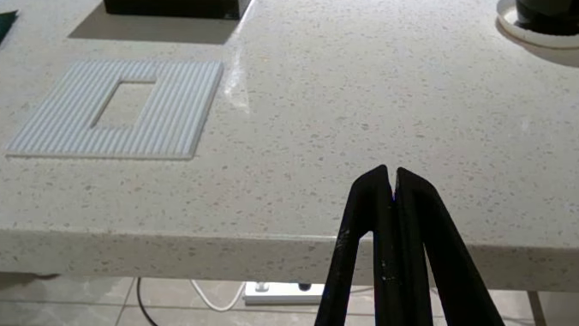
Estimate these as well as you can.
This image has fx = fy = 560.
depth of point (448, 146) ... 387 millimetres
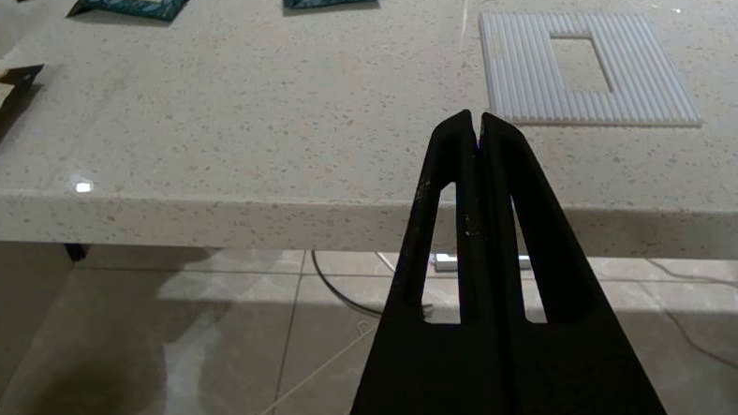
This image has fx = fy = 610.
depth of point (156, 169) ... 346 millimetres
